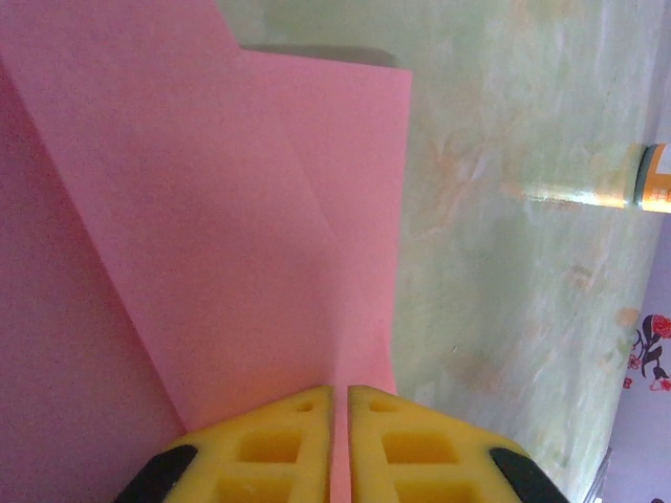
the surface at (x=606, y=437) camera distance ... 20.4 inches
camera range to the surface at (x=589, y=304) ... 11.3 inches
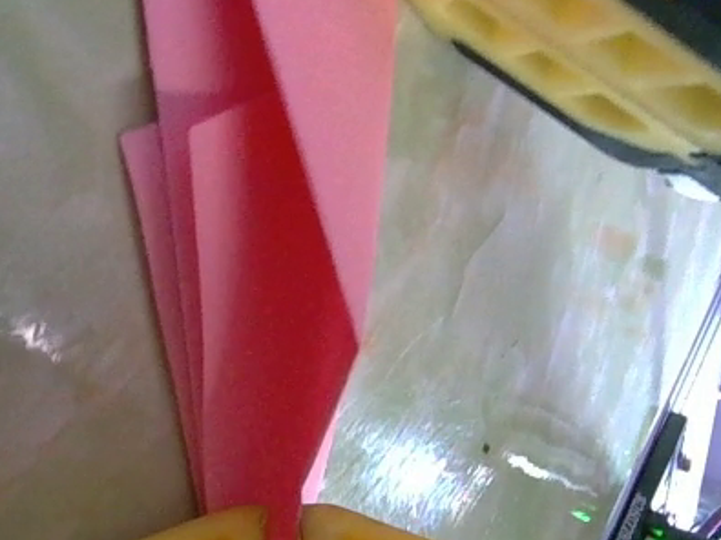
the surface at (x=52, y=48) camera distance ... 2.3 inches
camera range to the surface at (x=654, y=477) ... 16.0 inches
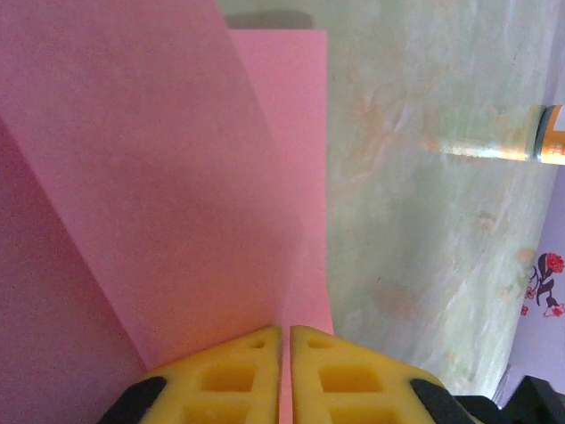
the surface at (x=204, y=248) camera distance ... 2.9 inches
camera range to the surface at (x=145, y=412) ... 2.2 inches
